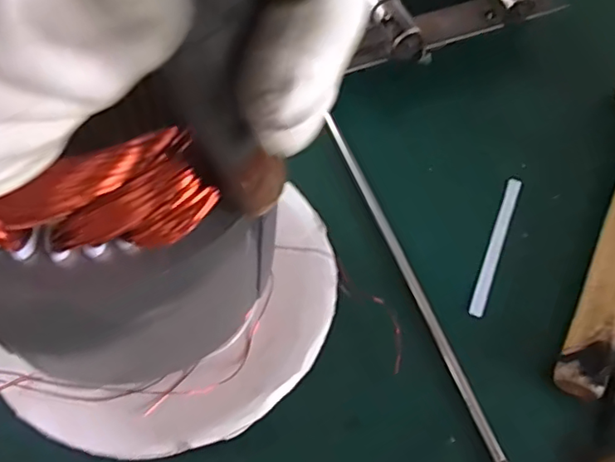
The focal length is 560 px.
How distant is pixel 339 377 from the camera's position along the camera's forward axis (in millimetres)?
314

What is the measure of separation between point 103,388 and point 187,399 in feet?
0.15

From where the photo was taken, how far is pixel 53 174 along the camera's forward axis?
0.16m

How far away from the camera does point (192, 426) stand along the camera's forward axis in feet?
0.92

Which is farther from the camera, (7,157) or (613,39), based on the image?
(613,39)

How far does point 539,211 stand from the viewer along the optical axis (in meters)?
0.38

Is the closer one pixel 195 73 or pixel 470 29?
pixel 195 73

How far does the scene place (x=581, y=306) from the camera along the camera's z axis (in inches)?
13.00

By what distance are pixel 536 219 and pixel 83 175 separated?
1.005 ft

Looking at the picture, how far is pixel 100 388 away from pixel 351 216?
180 millimetres

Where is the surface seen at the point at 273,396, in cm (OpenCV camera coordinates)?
(-1.8, 8.8, 29.1)

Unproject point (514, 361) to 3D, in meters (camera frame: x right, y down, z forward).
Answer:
(0.122, 0.077, 0.324)

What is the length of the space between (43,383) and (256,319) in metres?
0.12

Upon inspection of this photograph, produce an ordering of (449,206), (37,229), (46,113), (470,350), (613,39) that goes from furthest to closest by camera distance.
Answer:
(613,39) > (449,206) > (470,350) > (37,229) > (46,113)

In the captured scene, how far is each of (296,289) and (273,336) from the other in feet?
0.10

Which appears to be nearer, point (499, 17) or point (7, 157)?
point (7, 157)

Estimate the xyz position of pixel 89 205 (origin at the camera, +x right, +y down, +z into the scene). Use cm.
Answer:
(-6.5, -0.7, 17.0)

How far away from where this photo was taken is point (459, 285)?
1.145ft

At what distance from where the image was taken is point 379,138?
40.3cm

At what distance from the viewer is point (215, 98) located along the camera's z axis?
121mm

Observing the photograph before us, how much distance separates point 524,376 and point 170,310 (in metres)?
0.21

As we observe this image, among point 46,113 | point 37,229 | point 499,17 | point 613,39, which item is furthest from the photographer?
point 613,39

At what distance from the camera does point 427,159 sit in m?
0.40
